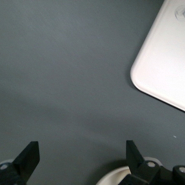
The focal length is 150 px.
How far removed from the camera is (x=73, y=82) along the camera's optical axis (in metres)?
0.316

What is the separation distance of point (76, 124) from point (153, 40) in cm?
23.5

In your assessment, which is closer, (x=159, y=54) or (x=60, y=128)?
(x=159, y=54)

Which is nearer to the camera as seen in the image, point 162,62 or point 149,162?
point 149,162

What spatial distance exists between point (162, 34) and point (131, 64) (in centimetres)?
8.2

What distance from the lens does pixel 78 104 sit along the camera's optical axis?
321mm

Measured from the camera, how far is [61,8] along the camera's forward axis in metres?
0.301

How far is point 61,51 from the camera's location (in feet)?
1.018

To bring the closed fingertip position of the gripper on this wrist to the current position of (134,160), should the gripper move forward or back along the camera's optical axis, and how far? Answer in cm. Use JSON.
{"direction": "back", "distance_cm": 4.3}

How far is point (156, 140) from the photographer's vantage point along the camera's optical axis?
323 millimetres

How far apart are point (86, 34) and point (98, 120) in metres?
0.183

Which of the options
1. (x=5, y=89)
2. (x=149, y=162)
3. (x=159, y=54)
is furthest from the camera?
(x=5, y=89)

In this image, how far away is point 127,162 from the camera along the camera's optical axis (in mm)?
147

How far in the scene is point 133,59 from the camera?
1.005 ft

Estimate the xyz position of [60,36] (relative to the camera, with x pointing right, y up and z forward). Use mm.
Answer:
(-66, 114, 307)

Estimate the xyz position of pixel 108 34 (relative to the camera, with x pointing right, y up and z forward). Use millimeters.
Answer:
(32, 117, 303)

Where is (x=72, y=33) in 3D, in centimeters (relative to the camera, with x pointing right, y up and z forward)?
(-4.1, 12.0, 30.5)

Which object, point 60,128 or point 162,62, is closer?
point 162,62

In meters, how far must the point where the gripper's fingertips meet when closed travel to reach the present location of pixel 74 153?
0.187

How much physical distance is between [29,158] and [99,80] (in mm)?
214

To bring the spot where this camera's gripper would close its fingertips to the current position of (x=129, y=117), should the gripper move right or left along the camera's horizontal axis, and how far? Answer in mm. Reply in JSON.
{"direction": "right", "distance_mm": 89}

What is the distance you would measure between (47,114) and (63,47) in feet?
0.480

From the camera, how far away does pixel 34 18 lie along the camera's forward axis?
1.001 feet

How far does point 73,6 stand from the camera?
0.984 ft

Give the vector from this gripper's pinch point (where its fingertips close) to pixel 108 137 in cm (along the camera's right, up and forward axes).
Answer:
(4.5, -3.5, 16.3)

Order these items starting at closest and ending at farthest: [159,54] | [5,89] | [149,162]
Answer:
1. [149,162]
2. [159,54]
3. [5,89]

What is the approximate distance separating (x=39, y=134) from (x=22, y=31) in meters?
0.223
